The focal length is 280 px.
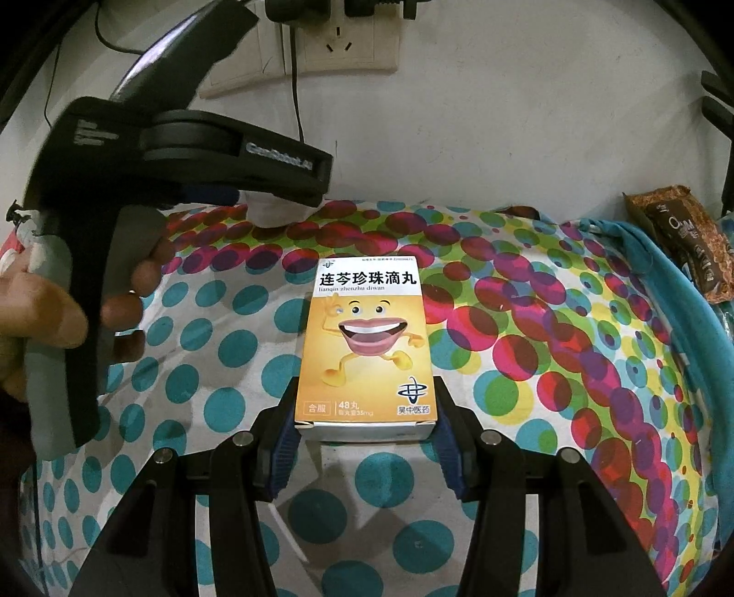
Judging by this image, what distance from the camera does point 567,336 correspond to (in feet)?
0.46

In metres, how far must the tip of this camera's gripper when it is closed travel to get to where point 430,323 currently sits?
0.05

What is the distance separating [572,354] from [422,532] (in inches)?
4.97

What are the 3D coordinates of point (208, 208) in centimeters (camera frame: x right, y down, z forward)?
(-16.7, -10.9, 25.1)

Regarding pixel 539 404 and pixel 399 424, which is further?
pixel 539 404

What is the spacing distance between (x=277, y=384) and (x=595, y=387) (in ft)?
0.57

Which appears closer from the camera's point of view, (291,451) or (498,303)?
(291,451)

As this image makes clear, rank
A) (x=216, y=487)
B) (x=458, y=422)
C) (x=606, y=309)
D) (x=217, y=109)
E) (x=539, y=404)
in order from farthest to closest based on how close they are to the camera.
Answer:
(x=217, y=109) > (x=606, y=309) > (x=539, y=404) > (x=458, y=422) > (x=216, y=487)

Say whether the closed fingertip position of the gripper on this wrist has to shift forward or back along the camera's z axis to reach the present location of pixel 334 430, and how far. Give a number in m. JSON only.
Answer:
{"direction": "back", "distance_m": 0.034}

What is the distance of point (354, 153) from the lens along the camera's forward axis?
20.9 cm

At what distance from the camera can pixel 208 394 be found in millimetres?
127

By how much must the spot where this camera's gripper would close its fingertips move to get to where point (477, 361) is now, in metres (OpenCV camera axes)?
(0.056, -0.011, 0.006)

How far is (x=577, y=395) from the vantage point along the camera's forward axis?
11.6cm

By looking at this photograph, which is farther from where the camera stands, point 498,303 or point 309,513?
point 498,303

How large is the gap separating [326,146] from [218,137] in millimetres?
158

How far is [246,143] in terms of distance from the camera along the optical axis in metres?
0.08

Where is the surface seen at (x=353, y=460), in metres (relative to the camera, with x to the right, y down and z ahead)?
(-0.005, 0.063, 0.108)

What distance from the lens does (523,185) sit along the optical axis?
20.6 centimetres

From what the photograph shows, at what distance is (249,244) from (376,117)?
141 mm

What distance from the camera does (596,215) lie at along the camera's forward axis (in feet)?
0.68

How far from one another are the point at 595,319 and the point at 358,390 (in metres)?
0.17

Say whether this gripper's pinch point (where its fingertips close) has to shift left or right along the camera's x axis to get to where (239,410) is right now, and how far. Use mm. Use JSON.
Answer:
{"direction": "left", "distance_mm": 63}

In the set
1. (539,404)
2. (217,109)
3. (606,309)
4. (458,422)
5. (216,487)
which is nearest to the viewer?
(216,487)

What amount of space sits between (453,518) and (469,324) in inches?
3.96

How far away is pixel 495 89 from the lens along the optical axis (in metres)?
0.15

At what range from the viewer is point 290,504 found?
0.10 meters

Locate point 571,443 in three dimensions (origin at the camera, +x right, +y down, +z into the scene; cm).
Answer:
(10.1, 6.5, 10.1)
